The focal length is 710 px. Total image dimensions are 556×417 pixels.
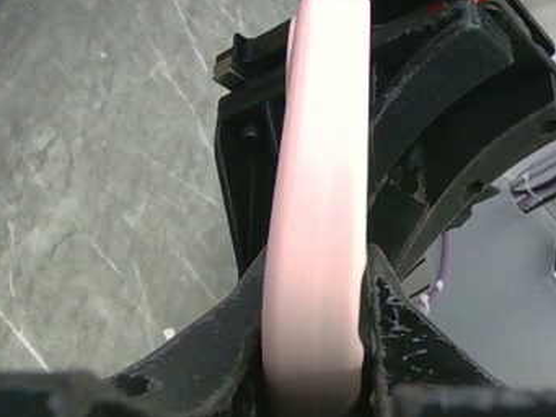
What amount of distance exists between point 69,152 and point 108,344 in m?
0.131

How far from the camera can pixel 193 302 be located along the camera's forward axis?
1.626 ft

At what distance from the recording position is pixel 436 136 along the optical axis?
0.749 ft

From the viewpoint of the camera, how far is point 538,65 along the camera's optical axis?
210 mm

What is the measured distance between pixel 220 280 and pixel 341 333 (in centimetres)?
44.0

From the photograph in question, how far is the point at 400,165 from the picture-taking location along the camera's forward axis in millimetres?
230

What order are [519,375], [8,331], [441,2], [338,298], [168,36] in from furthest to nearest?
[519,375], [168,36], [8,331], [441,2], [338,298]

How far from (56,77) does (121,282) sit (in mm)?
153

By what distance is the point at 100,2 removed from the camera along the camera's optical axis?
1.845ft

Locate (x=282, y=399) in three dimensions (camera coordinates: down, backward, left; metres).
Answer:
(0.019, -0.072, -0.001)

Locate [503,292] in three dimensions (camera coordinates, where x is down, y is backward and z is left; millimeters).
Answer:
(94, -773, -254)

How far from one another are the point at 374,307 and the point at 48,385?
7.0cm

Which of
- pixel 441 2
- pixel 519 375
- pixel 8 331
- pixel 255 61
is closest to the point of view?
pixel 441 2

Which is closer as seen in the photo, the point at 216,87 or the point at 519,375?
the point at 216,87

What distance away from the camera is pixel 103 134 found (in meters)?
0.509

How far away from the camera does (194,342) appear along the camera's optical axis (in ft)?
0.308

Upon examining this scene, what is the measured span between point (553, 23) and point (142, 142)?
0.366m

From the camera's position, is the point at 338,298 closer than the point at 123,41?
Yes

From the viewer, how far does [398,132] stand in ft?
0.662

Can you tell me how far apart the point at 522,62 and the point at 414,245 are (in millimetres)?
68

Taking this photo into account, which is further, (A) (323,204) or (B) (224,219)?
(B) (224,219)

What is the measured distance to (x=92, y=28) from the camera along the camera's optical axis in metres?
0.546

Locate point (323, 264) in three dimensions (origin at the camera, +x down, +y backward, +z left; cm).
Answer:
(0.7, -8.6, -0.6)
